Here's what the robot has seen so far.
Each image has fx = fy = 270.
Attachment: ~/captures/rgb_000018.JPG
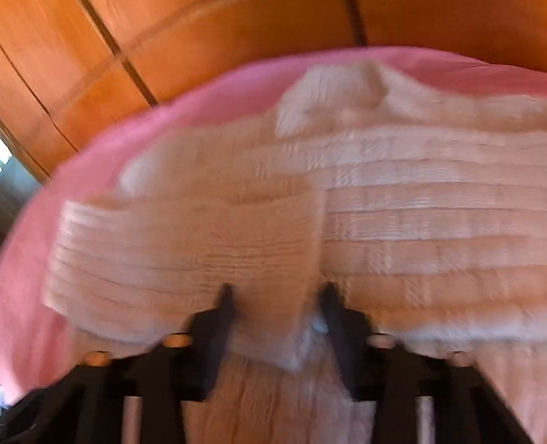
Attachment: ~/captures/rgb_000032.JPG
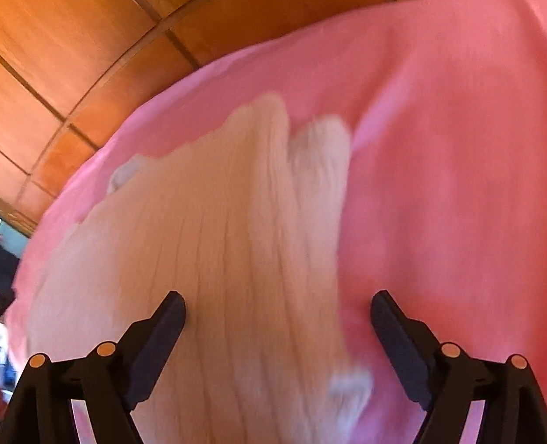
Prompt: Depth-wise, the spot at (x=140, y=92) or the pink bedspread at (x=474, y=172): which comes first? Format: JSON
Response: {"estimate": "pink bedspread at (x=474, y=172)"}

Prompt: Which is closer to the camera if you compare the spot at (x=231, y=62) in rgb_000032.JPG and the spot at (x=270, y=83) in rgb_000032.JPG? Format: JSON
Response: {"estimate": "spot at (x=270, y=83) in rgb_000032.JPG"}

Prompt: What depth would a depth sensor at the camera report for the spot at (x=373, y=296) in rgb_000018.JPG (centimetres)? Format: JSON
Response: {"estimate_cm": 11.0}

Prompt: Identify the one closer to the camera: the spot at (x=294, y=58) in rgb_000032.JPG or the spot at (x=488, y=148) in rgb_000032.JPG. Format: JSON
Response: {"estimate": "spot at (x=488, y=148) in rgb_000032.JPG"}

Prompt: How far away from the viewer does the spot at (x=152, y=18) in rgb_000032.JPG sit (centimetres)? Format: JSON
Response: {"estimate_cm": 33.6}

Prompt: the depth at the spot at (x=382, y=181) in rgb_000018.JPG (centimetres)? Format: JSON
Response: {"estimate_cm": 13.6}

